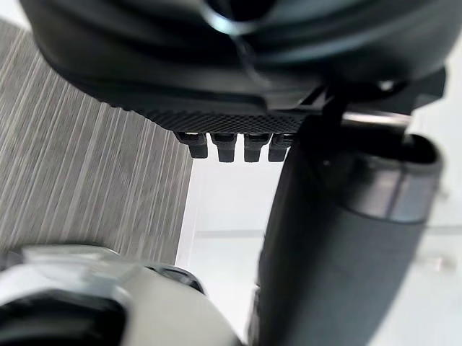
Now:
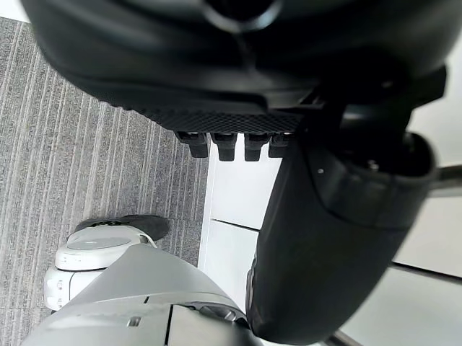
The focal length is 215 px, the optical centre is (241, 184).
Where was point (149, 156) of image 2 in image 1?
[137, 173]
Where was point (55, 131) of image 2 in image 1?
[47, 138]
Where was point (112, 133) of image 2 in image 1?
[104, 148]
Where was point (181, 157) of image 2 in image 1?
[166, 177]
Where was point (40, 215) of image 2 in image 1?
[15, 224]
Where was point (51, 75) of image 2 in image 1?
[51, 85]
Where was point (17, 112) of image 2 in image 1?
[7, 114]
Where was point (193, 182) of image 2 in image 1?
[174, 201]
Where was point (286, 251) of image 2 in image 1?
on the gripper
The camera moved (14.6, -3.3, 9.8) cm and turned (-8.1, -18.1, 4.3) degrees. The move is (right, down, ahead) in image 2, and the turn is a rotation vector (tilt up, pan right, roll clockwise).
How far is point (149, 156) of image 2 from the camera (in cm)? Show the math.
In image 1: (137, 173)
Lens distortion: small
Corrected for the turn = (137, 173) rotated by (8.1, 18.1, -4.3) degrees = (209, 149)
Shift in x = 209 - 149 = 60 px
Pixels from centre = 209 - 241 = -32 px
Depth = (focal length * move right - pixels from centre * move ahead) / shift = (215 * 14.6 - (-32) * 9.8) / 60 = (3139 - (-313.6)) / 60 = 3452.6 / 60 = 57.5 cm
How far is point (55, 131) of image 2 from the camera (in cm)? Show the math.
In image 1: (47, 138)
Lens distortion: small
Corrected for the turn = (47, 138) rotated by (8.1, 18.1, -4.3) degrees = (138, 127)
Shift in x = 138 - 55 = 83 px
Pixels from centre = 138 - 241 = -103 px
Depth = (focal length * move right - pixels from centre * move ahead) / shift = (215 * 14.6 - (-103) * 9.8) / 83 = (3139 - (-1009.4)) / 83 = 4148.4 / 83 = 50.0 cm
